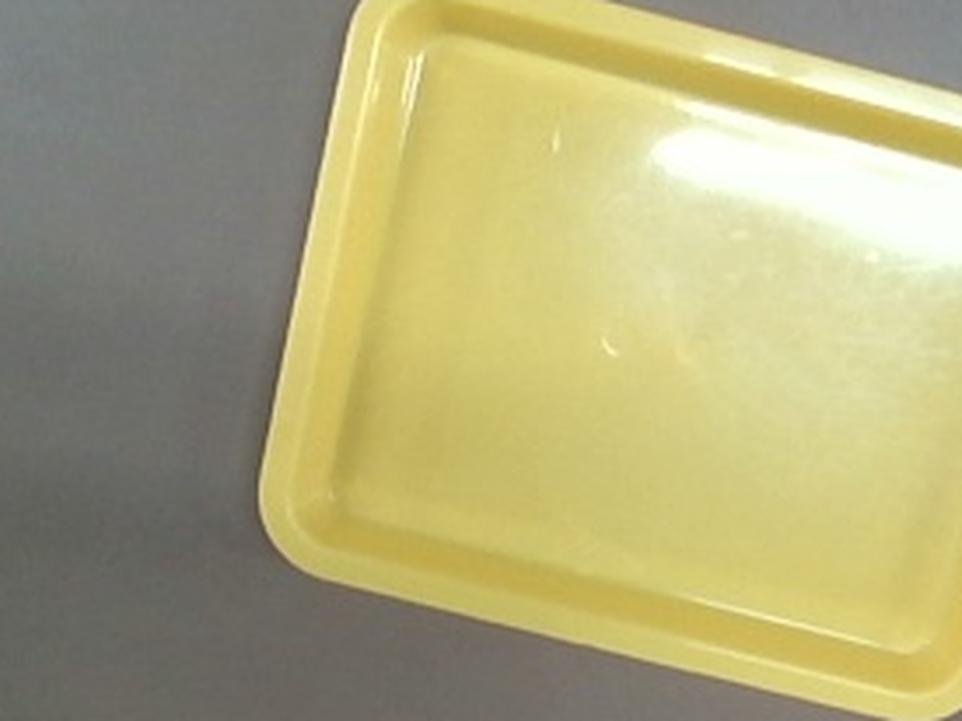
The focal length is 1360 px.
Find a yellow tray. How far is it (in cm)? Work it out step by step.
Location: (694, 334)
Endpoints: (610, 650), (762, 42)
Span in pixels = √((762 - 610)² + (650 - 42)²) = 627 px
True span ≈ 26.6 cm
Depth = focal length · true span / span in pixels = 1360 · 26.6 / 627 = 57.7 cm
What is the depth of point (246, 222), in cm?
59.3
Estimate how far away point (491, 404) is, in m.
0.61
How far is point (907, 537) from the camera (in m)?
0.61
